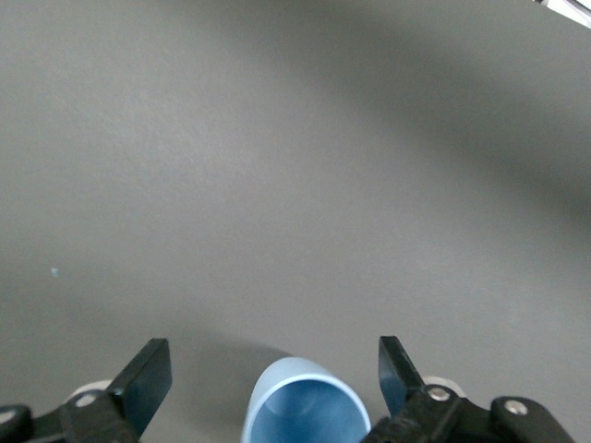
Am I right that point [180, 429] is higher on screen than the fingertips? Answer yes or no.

No.

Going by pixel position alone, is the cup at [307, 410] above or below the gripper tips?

Below.

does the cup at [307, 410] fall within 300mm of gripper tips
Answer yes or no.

Yes.

